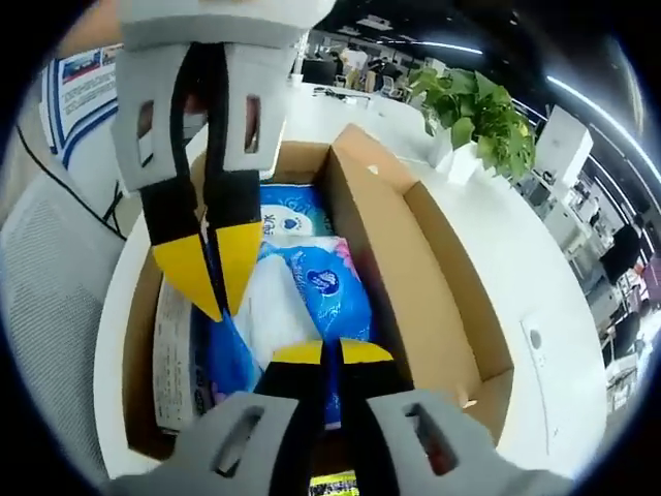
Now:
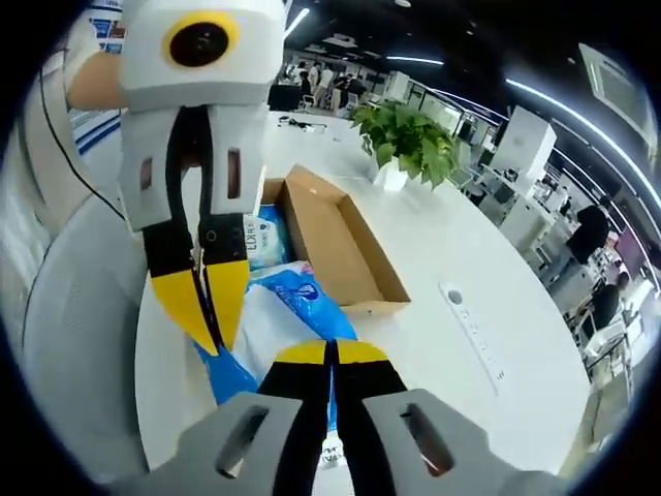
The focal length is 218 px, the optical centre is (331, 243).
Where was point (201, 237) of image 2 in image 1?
moved
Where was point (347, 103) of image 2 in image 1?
[382, 87]
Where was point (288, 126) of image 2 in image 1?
[325, 96]
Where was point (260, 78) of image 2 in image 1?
moved
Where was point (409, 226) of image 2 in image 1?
[485, 233]
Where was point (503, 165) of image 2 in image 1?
[541, 166]
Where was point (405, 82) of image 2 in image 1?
[442, 69]
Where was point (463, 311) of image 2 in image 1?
[541, 358]
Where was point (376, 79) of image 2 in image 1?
[411, 64]
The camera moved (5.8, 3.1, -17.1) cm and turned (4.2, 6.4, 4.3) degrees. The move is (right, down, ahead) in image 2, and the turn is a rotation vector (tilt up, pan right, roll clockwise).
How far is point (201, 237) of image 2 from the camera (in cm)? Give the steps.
Same point in image 1: it moved, so can't triangulate
Depth ≈ 8.7 cm
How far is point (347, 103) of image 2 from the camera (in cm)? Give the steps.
Same point in image 1: (382, 87)
Lens distortion: too large to triangulate
Depth ≈ 477.0 cm
